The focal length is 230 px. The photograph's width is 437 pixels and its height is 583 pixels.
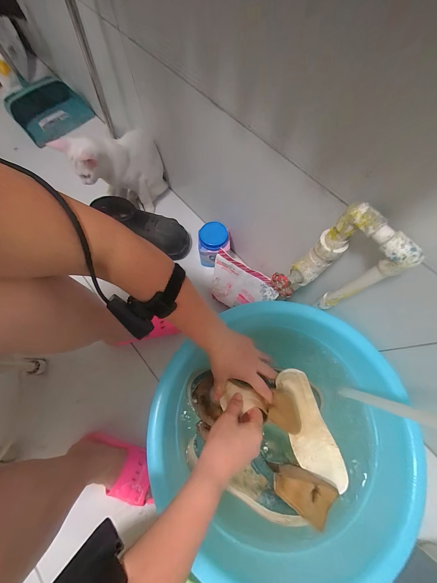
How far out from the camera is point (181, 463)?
409 mm

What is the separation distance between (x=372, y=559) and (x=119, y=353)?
59.5 centimetres

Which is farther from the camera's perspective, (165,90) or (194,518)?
(165,90)

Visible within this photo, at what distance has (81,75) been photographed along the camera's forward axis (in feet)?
2.227

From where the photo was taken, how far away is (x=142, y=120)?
0.614m

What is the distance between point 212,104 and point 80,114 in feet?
2.398

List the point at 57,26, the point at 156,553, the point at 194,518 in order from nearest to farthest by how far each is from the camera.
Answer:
the point at 156,553 < the point at 194,518 < the point at 57,26

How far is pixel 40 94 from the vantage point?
0.826m

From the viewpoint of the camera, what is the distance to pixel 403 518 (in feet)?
1.154

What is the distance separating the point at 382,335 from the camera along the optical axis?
40.6 centimetres

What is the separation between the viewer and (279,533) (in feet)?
1.361

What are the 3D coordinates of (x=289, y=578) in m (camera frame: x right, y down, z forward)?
(0.107, 0.435, 0.346)

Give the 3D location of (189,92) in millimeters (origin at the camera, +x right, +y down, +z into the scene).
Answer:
(-51, -348, 399)

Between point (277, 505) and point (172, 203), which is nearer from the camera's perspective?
point (277, 505)

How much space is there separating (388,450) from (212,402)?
33.3cm

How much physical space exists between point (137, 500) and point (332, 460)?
1.318 feet

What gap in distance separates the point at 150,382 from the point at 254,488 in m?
0.323

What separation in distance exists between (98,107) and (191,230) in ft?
1.747

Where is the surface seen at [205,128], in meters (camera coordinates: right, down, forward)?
(-0.028, -0.341, 0.479)

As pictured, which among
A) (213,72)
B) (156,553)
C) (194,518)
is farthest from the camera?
(213,72)

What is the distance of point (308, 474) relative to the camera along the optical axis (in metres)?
0.422

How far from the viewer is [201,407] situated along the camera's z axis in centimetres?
40.3

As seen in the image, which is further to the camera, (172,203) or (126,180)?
(172,203)
